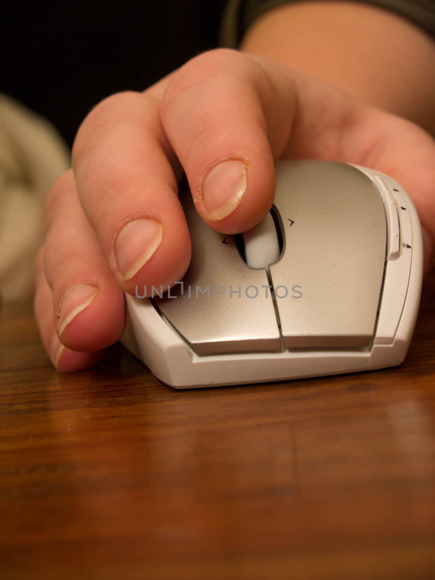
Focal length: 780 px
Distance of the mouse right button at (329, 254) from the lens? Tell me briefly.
Its depth is about 17 cm.

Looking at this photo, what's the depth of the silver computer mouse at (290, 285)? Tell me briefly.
Maybe 17 cm.

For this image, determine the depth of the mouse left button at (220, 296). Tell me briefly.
Estimated at 17 cm.

